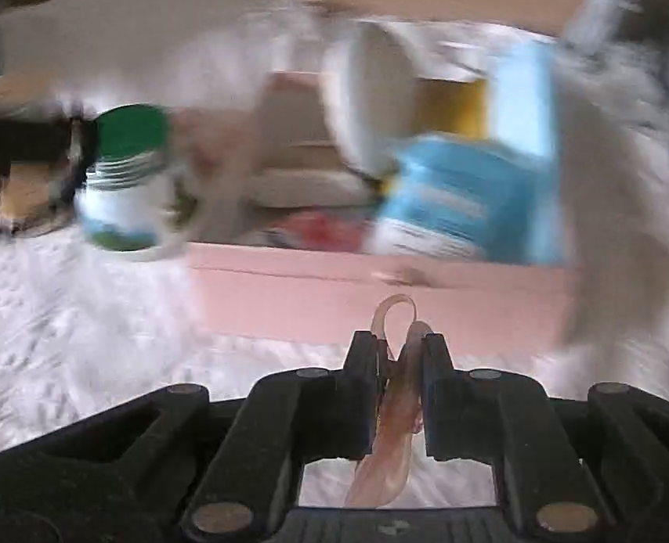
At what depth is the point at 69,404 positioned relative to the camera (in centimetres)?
29.7

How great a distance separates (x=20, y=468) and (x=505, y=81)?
0.353 meters

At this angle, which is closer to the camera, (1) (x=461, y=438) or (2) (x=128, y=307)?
(1) (x=461, y=438)

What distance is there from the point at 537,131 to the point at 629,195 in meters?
0.088

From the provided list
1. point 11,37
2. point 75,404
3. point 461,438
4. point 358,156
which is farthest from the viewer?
point 11,37

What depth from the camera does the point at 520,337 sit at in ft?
0.992

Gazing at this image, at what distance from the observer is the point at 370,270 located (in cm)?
28.5

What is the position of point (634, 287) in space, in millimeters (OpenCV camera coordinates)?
(188, 14, 337)

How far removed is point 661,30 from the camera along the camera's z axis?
1.260ft

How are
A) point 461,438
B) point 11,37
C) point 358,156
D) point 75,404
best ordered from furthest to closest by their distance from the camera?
1. point 11,37
2. point 358,156
3. point 75,404
4. point 461,438

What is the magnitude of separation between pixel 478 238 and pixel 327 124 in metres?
0.186

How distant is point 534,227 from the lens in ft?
1.039

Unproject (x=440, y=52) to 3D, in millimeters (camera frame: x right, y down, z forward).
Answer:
(89, -186, 467)

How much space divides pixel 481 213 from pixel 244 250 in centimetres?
12.8

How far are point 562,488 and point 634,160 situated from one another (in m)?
0.347

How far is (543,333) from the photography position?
0.299 meters

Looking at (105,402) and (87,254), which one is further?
(87,254)

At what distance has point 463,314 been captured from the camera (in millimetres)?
295

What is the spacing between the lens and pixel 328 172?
0.375 m

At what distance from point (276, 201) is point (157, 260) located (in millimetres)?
88

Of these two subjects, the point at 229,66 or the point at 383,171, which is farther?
the point at 229,66

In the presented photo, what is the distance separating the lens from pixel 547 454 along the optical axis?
6.8 cm

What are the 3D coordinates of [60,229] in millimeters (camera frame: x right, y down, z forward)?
(-204, -27, 401)
